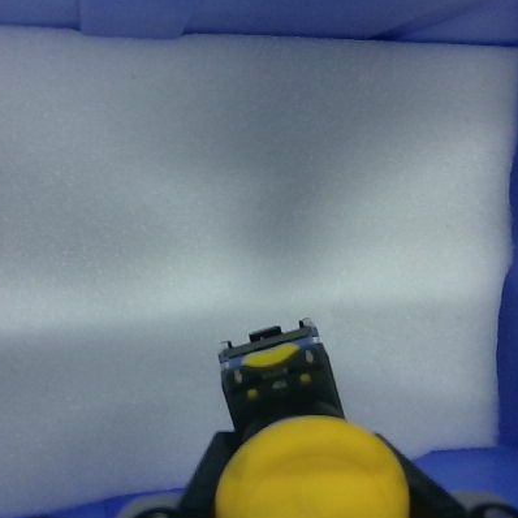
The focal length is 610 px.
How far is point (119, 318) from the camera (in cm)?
22.1
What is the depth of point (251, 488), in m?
0.12
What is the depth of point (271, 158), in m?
0.23
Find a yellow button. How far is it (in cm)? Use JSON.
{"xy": [315, 487], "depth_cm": 11.9}
